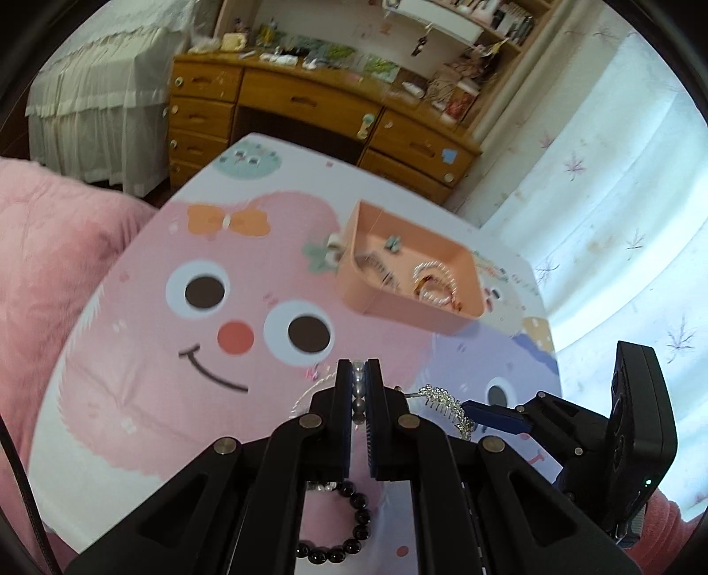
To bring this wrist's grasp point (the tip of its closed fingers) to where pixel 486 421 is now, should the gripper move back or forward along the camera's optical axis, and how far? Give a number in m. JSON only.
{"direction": "forward", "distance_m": 0.048}

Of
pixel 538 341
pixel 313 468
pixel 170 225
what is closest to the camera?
pixel 313 468

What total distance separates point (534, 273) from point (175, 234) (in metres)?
0.680

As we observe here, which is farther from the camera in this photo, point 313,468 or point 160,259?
point 160,259

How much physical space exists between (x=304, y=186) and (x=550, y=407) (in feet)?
1.342

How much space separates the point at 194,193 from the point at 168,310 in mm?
178

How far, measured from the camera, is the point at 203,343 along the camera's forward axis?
21.6 cm

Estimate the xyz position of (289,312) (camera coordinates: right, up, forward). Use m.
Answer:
(-0.062, -0.012, 0.265)

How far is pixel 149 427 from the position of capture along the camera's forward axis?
6.23 inches

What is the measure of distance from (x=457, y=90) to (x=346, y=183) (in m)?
0.770

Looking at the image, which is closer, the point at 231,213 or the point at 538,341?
the point at 231,213

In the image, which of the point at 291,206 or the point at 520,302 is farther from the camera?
the point at 520,302

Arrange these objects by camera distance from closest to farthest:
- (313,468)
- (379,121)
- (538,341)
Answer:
(313,468)
(538,341)
(379,121)

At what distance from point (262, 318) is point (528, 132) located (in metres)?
0.785

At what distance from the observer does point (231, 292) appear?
0.830ft

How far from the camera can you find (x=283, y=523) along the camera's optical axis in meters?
0.037

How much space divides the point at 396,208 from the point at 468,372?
0.931 ft

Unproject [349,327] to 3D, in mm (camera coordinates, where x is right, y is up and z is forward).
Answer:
(-2, -28, 281)

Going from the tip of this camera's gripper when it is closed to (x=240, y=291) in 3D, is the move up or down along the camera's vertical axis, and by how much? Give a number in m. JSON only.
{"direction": "up", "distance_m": 0.044}

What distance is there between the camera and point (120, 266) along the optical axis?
0.214 metres

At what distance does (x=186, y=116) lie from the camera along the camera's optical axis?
0.742 metres

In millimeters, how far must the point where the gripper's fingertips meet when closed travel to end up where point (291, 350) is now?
128

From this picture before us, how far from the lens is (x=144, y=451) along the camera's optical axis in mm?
146

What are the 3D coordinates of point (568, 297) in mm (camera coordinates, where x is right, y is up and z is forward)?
(421, 4, 407)

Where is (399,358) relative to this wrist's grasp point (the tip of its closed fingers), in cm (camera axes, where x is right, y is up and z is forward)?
(5.0, -2.7, 15.0)

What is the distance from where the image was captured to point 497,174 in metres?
0.637

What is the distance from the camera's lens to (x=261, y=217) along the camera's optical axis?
32.0 centimetres
